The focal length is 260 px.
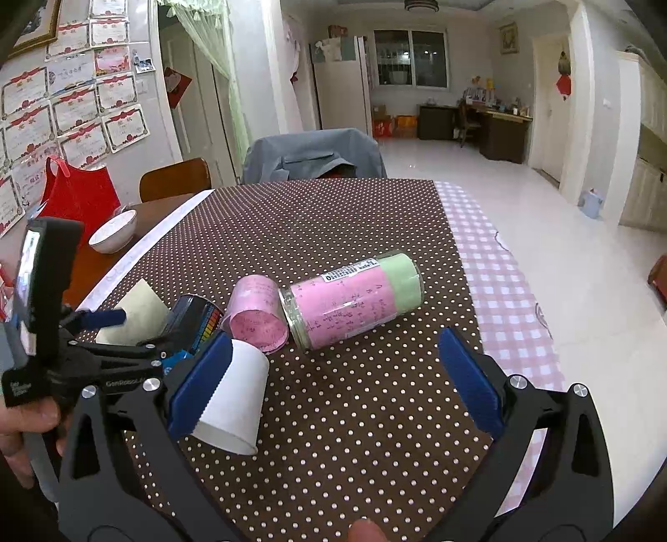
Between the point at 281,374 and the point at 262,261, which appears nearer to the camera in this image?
the point at 281,374

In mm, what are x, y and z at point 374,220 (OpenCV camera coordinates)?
(69, -67, 442)

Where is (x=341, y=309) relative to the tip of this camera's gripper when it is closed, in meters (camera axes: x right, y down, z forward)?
(0.005, 0.007, 0.092)

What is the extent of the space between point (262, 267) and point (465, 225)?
340 mm

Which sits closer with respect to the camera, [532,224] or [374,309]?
[374,309]

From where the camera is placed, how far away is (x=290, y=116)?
209.0 cm

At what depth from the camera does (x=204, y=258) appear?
404mm

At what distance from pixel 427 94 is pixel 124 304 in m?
4.962

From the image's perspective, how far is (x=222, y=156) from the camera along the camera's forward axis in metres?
2.131

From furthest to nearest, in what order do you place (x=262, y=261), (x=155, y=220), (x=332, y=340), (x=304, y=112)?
1. (x=304, y=112)
2. (x=155, y=220)
3. (x=262, y=261)
4. (x=332, y=340)

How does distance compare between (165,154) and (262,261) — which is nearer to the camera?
(262,261)

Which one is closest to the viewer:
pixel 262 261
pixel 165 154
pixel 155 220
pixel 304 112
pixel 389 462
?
pixel 389 462

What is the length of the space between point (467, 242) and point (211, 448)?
427 millimetres

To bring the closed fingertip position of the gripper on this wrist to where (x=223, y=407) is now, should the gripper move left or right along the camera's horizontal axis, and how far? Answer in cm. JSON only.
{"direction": "left", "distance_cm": 8.0}

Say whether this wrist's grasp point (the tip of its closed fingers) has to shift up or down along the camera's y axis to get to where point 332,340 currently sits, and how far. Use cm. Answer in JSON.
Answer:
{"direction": "down", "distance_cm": 3.8}

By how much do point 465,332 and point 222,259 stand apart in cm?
36.5

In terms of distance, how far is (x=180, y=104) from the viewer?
1724mm

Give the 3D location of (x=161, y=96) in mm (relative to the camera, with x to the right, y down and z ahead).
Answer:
(-1034, -974, 1045)

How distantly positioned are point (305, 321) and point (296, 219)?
11.57 inches

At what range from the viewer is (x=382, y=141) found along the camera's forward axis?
12.638 feet

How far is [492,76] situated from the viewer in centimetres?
308.2

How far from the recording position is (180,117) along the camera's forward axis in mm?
1778

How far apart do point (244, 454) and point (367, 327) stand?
0.529 feet

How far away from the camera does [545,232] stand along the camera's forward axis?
5.037 ft

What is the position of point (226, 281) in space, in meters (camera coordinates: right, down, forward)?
(-0.157, 0.032, 0.350)

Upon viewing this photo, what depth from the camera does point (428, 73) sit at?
11.359 ft

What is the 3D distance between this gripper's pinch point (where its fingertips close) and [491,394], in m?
0.083
